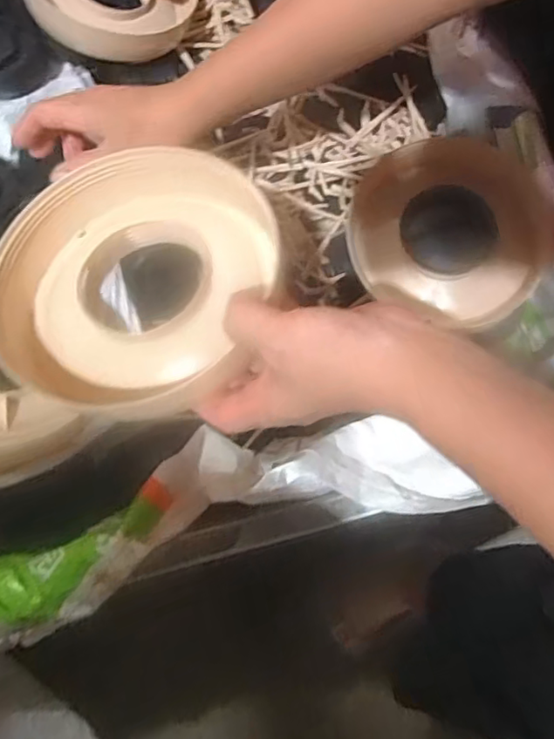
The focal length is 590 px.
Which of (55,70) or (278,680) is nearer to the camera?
(55,70)

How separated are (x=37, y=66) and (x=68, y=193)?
262 millimetres

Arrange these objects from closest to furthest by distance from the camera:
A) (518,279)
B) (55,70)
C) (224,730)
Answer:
1. (518,279)
2. (55,70)
3. (224,730)

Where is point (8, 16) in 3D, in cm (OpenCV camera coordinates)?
(-24.1, -32.2, 51.4)

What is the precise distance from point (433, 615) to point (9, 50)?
58.9 cm

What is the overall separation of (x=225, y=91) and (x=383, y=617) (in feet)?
1.702

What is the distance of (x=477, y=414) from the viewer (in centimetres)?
26.1

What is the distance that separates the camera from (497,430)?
258mm

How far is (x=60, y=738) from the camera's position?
57.5 centimetres

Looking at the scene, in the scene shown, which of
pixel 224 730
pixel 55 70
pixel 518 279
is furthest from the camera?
pixel 224 730

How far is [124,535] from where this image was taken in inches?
18.28

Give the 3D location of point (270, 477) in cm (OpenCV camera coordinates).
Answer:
(-0.1, 6.9, 44.2)

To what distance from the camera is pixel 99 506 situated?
625 millimetres

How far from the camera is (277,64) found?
1.179 feet

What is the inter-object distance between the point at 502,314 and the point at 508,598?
0.669ft

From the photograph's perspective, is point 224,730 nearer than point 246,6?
No

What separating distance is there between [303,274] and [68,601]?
1.028ft

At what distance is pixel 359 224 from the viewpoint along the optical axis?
1.565ft

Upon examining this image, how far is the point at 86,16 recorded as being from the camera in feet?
1.679

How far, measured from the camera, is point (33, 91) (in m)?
0.536

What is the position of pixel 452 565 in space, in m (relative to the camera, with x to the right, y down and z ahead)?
(0.152, 0.158, 0.530)

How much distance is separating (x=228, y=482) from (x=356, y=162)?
0.335 meters
